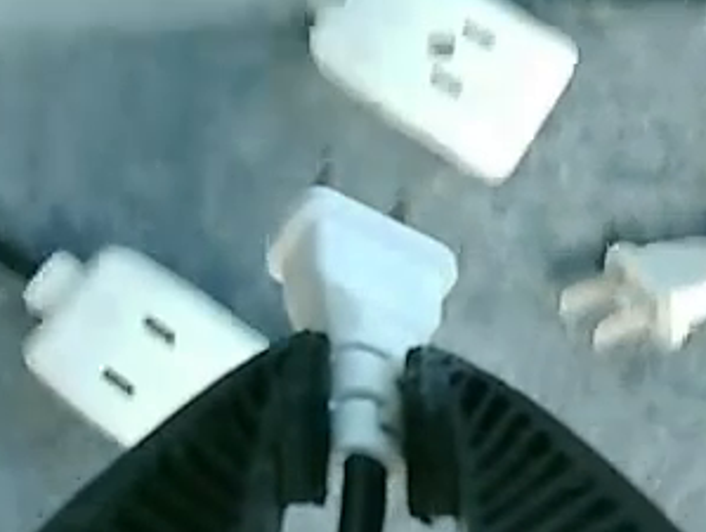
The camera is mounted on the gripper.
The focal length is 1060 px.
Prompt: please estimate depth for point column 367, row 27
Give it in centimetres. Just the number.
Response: 20.7

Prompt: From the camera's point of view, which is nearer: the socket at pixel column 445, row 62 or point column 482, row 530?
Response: point column 482, row 530

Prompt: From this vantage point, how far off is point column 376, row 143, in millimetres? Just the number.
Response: 228

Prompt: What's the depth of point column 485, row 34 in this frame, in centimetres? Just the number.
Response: 20.5

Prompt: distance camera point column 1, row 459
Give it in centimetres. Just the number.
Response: 21.8

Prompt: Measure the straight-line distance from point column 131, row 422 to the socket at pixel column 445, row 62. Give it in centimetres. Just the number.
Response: 8.9

